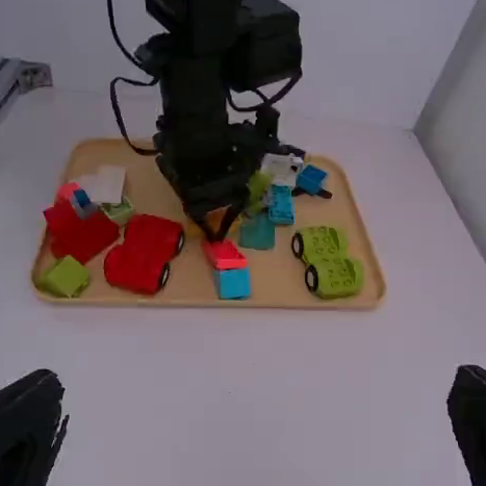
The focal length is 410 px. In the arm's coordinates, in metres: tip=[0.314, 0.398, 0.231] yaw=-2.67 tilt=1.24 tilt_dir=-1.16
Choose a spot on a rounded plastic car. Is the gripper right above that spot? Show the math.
Rounded plastic car: at (139, 251)
Spot straight below the gripper: below the picture
Gap right in the picture: about -0.081 m
Gap up in the picture: about 0.246 m
Picture right, in the arm's axes = (cos(yaw), sin(yaw)) = (cos(-2.67), sin(-2.67)) = (-0.891, -0.454)
Picture up, in the arm's axes = (-sin(yaw), cos(yaw)) = (0.454, -0.891)
Move = gap right * picture right + gap up * picture up = -0.081 * (-0.891, -0.454) + 0.246 * (0.454, -0.891) = (0.184, -0.182) m
New position = tip + move = (0.314, 0.398) + (0.184, -0.182) = (0.498, 0.216) m
Length of the move = sqrt(0.184^2 + (-0.182)^2) = 0.259 m
Lined up (within 0.02 m)? 0.259 >= 0.02, so no
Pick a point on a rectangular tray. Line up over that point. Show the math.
Rectangular tray: at (280, 286)
Spot straight below the gripper: below the picture
Gap right in the picture: about 0.071 m
Gap up in the picture: about 0.241 m
Picture right, in the arm's axes = (cos(yaw), sin(yaw)) = (cos(-2.67), sin(-2.67)) = (-0.891, -0.454)
Picture up, in the arm's axes = (-sin(yaw), cos(yaw)) = (0.454, -0.891)
Move = gap right * picture right + gap up * picture up = 0.071 * (-0.891, -0.454) + 0.241 * (0.454, -0.891) = (0.046, -0.247) m
New position = tip + move = (0.314, 0.398) + (0.046, -0.247) = (0.360, 0.151) m
Length of the move = sqrt(0.046^2 + (-0.247)^2) = 0.251 m
Lined up already (within 0.02 m)? 0.251 >= 0.02, so no
